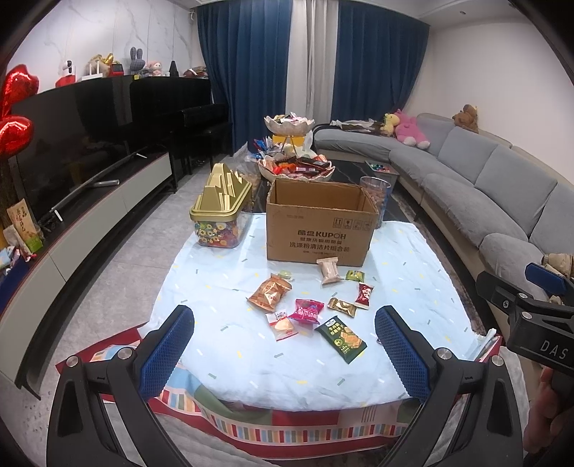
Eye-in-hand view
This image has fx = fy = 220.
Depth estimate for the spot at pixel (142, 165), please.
4.3 ft
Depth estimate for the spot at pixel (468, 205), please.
2.8 ft
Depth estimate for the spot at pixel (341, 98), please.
7.5 ft
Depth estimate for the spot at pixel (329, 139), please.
6.3 ft
